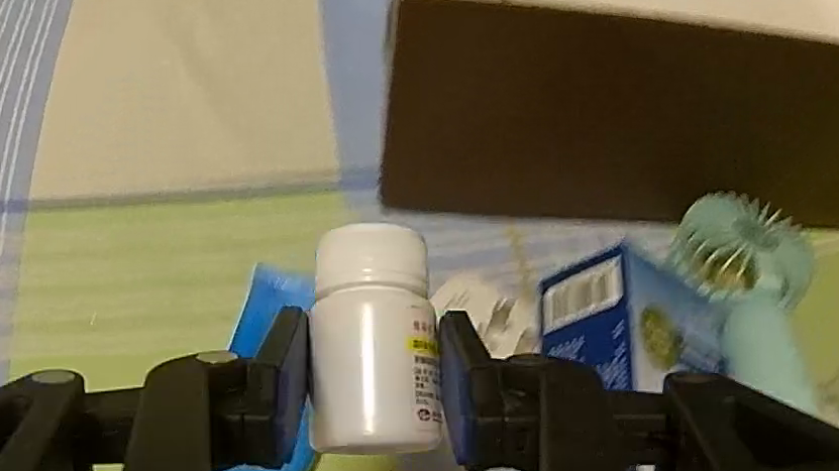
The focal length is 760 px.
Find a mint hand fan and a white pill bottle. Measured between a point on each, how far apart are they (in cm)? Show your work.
Mint hand fan: pixel (740, 267), depth ≈ 26.8 cm
White pill bottle: pixel (371, 339), depth ≈ 13.9 cm
Gap across the image ≈ 14.3 cm
Depth gap = 26.8 - 13.9 = 12.9 cm
Straight-line distance = √(gap across the image² + depth gap²) = √(14.3² + 12.9²) = 19.3 cm
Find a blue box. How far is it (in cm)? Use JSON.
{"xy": [609, 320], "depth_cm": 22.8}
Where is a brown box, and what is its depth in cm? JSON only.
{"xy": [699, 106], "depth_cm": 27.3}
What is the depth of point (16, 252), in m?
0.303
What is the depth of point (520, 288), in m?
0.311
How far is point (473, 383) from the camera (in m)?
0.110
